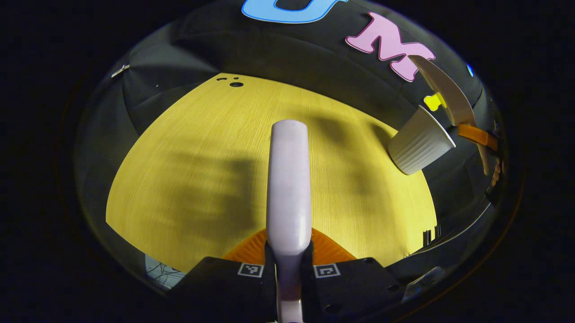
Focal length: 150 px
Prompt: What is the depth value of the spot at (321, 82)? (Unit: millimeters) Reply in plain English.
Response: From the viewpoint of this photo, the spot at (321, 82) is 472 mm away.

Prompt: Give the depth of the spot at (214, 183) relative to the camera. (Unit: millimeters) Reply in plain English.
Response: In camera coordinates, the spot at (214, 183) has a depth of 212 mm.

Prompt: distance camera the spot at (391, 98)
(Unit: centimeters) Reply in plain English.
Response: The distance from the camera to the spot at (391, 98) is 44.2 cm.

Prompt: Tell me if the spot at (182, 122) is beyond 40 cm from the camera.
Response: No

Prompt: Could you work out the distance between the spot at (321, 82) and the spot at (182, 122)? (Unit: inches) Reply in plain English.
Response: The vector from the spot at (321, 82) to the spot at (182, 122) has a length of 20.0 in.

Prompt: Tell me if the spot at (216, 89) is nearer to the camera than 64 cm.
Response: Yes

